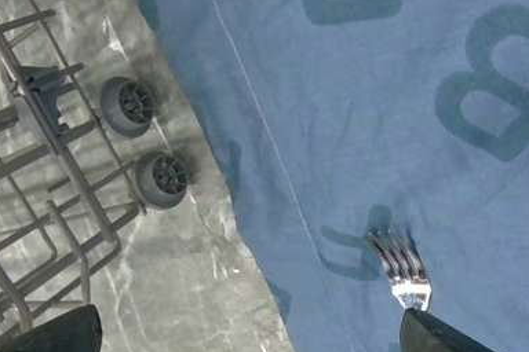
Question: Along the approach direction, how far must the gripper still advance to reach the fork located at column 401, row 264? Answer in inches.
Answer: About 3.8 inches.

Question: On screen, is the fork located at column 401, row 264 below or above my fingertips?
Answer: Above.

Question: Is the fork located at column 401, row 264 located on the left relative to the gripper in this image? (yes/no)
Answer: No.

